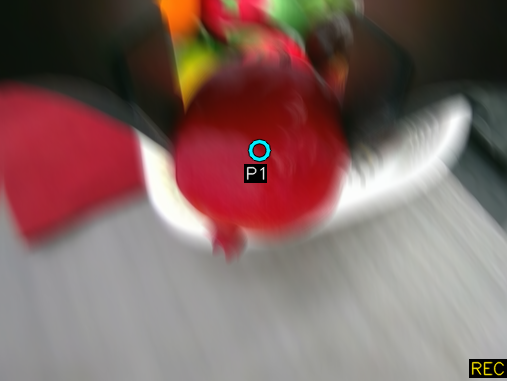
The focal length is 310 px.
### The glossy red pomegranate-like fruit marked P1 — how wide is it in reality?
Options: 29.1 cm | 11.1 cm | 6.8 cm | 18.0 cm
6.8 cm

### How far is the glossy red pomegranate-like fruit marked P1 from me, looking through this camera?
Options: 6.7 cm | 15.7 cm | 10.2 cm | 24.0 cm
10.2 cm

